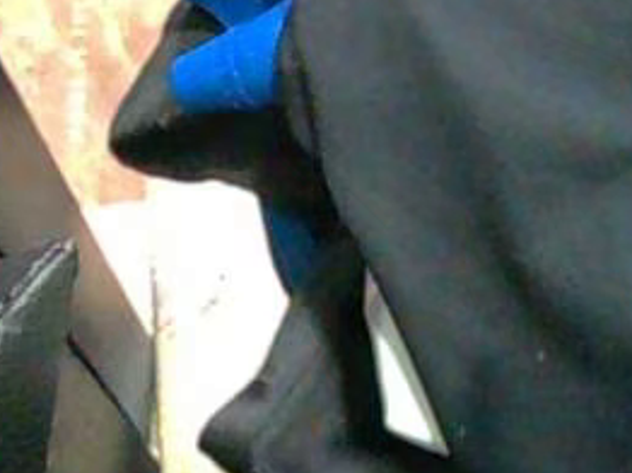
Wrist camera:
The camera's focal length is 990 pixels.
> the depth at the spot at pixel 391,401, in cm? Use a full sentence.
Relative to the camera, the spot at pixel 391,401 sits at a depth of 20.9 cm.
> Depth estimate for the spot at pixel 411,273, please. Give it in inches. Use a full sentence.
The camera sees the spot at pixel 411,273 at a depth of 7.1 in.
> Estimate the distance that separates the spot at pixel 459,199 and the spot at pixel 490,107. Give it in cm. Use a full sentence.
Between the spot at pixel 459,199 and the spot at pixel 490,107, the distance is 1.7 cm.
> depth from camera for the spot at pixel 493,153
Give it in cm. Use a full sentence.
The spot at pixel 493,153 sits 16.8 cm from the camera.
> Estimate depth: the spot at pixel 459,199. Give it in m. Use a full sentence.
Along the camera's viewing axis, the spot at pixel 459,199 is 0.174 m out.
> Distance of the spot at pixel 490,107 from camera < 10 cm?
No.
